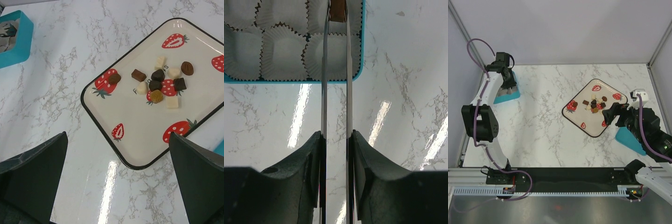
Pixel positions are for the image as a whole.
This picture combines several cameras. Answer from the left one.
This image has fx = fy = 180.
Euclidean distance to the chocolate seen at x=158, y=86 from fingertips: 0.310 metres
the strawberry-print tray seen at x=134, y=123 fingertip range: 0.286 metres
